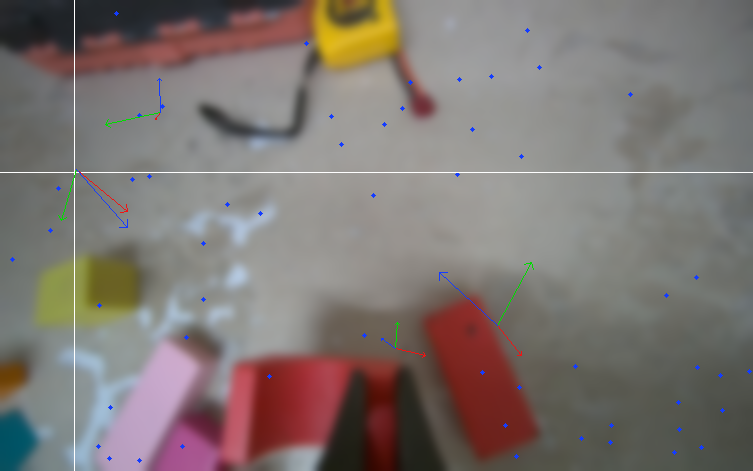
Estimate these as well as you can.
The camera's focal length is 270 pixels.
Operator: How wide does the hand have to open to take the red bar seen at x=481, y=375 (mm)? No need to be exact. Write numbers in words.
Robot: Twenty-nine millimetres
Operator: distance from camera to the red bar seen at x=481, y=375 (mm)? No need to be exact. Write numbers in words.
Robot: One hundred twenty-two millimetres
